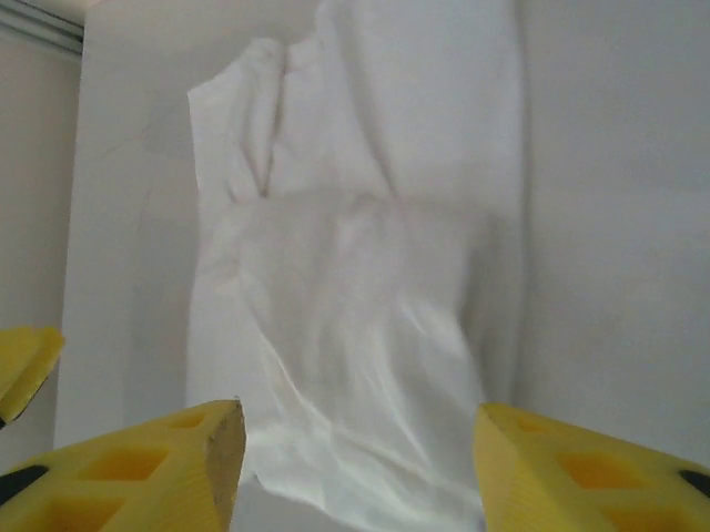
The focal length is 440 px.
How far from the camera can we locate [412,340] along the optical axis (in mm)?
188

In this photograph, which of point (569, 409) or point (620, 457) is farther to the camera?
point (569, 409)

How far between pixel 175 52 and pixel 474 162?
1.075 feet

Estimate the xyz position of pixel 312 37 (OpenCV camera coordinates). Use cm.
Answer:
(-2.8, -15.7, 29.7)

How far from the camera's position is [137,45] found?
455 millimetres

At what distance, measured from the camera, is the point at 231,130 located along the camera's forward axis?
1.149 feet

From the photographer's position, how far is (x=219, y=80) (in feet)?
1.19

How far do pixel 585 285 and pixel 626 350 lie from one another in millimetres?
31

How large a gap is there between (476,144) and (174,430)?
0.20 metres

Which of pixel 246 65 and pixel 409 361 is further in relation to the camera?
pixel 246 65

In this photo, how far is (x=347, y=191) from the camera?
0.899 feet

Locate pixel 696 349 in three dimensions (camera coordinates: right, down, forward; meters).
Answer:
(0.133, 0.032, 0.167)

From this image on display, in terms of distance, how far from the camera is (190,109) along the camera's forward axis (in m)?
0.39

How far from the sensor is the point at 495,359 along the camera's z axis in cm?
21.6

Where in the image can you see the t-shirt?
(355, 288)

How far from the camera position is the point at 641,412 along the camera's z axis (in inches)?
7.00

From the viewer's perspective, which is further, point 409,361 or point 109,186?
point 109,186

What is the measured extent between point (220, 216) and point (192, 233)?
0.04 m
